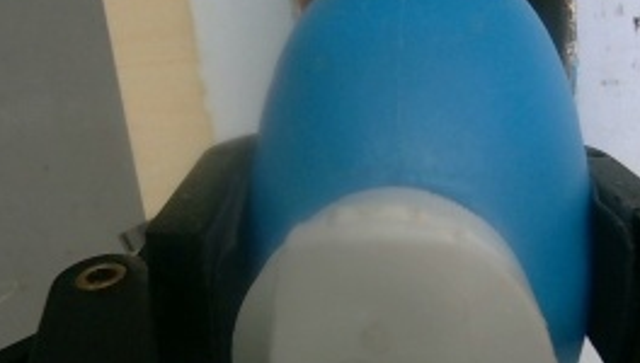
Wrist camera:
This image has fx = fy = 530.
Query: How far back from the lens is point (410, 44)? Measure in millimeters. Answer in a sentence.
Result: It's 78 mm away.
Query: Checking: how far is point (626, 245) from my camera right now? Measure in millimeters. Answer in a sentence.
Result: The camera is 75 mm from point (626, 245).
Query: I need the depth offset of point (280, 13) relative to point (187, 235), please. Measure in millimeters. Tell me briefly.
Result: Around 301 mm, I think.
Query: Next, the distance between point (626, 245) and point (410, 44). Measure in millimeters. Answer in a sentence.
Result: It comes to 43 mm.
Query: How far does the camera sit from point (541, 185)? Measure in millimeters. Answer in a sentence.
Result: The depth is 77 mm.
